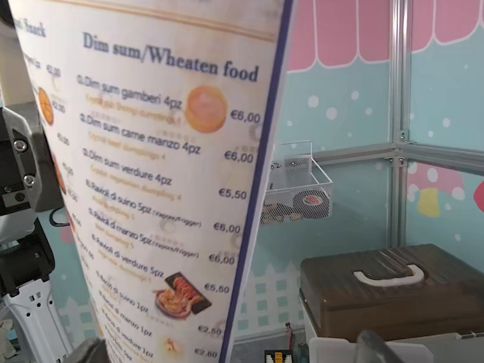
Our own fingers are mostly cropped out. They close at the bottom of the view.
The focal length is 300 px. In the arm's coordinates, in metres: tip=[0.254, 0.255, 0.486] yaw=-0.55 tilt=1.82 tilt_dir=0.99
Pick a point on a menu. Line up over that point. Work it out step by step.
Menu: pixel (152, 18)
Going straight down, the gripper lands at: (229, 361)
Offset right in the image ≈ -0.009 m
Offset up in the image ≈ -0.010 m (as if seen from straight overhead; perspective puts the point's pixel above the landing spot)
Image right, in the arm's axes = (cos(yaw), sin(yaw)) = (cos(-0.55), sin(-0.55)) = (0.853, -0.523)
Image up, in the arm's axes = (-sin(yaw), cos(yaw)) = (0.523, 0.853)
Move = offset right × image right + offset up × image up = -0.009 × (0.853, -0.523) + (-0.010) × (0.523, 0.853) = (-0.013, -0.004) m
Target = tip + move = (0.254, 0.255) + (-0.013, -0.004) = (0.241, 0.251) m
Length of the move = √((-0.013)² + (-0.004)²) = 0.014 m
Lined up before the move (within 0.02 m)? 0.014 < 0.02, so yes
